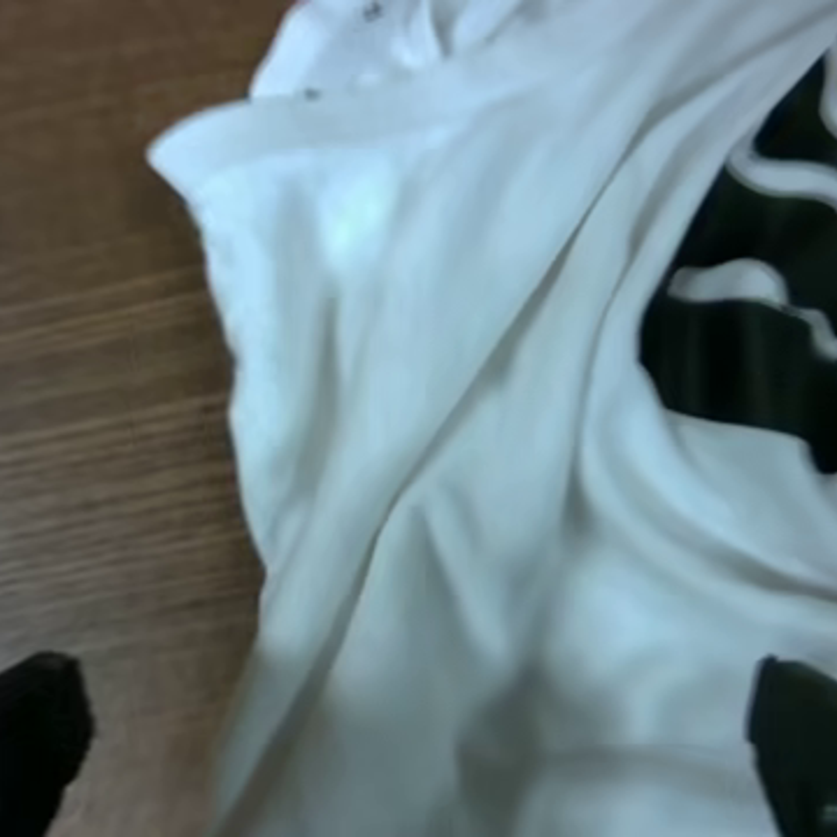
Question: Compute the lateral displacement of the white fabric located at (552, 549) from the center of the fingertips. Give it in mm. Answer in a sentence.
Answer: It comes to 23 mm to the right.

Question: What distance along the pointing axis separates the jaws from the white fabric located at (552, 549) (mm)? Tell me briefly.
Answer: Something like 39 mm.

